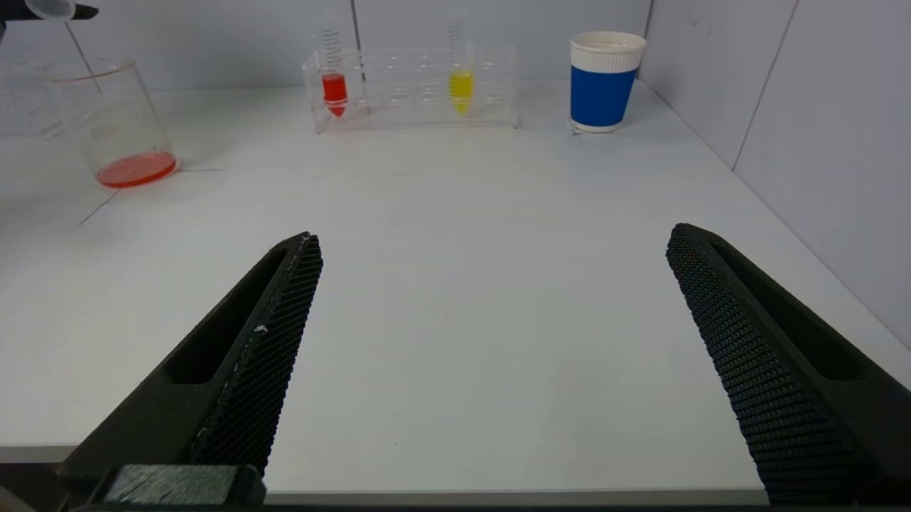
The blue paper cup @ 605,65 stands 3.6 in high.
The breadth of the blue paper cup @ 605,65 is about 2.5 in.
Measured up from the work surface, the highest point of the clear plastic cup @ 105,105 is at 4.1 in.
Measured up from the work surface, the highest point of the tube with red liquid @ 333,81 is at 4.0 in.
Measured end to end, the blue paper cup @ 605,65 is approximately 4.4 in.
